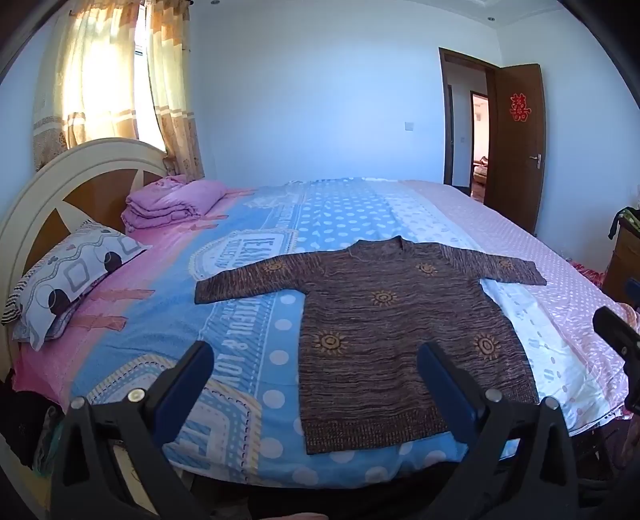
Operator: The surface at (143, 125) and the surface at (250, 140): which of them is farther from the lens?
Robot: the surface at (250, 140)
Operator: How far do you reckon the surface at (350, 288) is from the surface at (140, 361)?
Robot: around 0.434m
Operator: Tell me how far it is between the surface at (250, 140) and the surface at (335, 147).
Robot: around 0.860m
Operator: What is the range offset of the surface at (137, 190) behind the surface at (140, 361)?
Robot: around 0.745m
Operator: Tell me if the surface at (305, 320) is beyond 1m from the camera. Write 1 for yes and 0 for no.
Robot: 0
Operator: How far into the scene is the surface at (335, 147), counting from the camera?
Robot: around 2.199m
